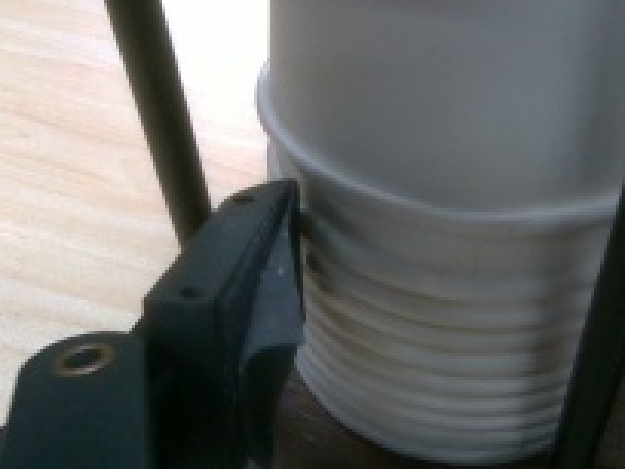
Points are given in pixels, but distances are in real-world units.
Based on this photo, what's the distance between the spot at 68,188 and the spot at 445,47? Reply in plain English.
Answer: Looks like 17.0 centimeters.
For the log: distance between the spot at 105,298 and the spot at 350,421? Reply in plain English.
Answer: ~8.0 centimeters
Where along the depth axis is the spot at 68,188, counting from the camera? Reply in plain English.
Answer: The spot at 68,188 sits about 21.3 centimeters away.
